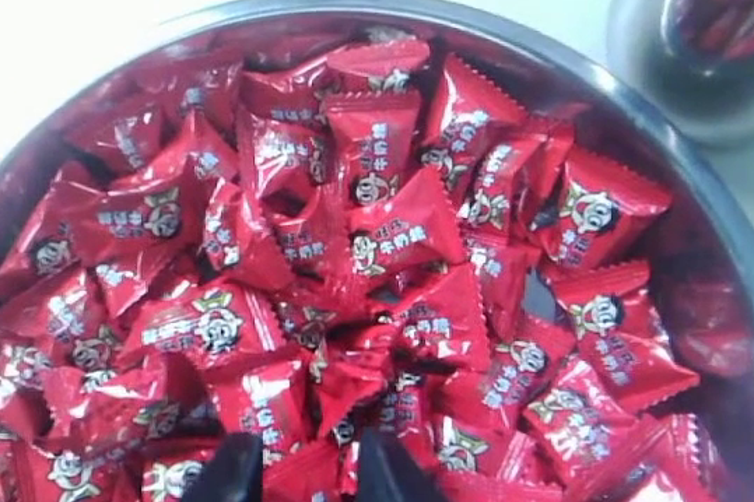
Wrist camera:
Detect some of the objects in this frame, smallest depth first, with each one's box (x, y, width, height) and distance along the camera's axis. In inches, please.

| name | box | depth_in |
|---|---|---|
| red wrapped candy | [525, 355, 111, 130] | 7.0 |
| red wrapped candy | [206, 357, 105, 109] | 7.0 |
| red wrapped candy | [122, 281, 163, 88] | 7.3 |
| red wrapped candy | [201, 180, 93, 111] | 7.4 |
| red wrapped candy | [553, 261, 146, 150] | 7.4 |
| red wrapped candy | [438, 315, 136, 116] | 7.4 |
| red wrapped candy | [389, 264, 101, 107] | 7.6 |
| red wrapped candy | [529, 147, 142, 123] | 7.6 |
| red wrapped candy | [348, 169, 118, 116] | 8.0 |
| red wrapped candy | [326, 39, 105, 53] | 8.1 |
| red wrapped candy | [421, 53, 105, 150] | 8.1 |
| red wrapped candy | [325, 91, 96, 115] | 8.2 |
| red wrapped candy | [66, 94, 99, 81] | 8.2 |
| red wrapped candy | [238, 112, 89, 91] | 8.3 |

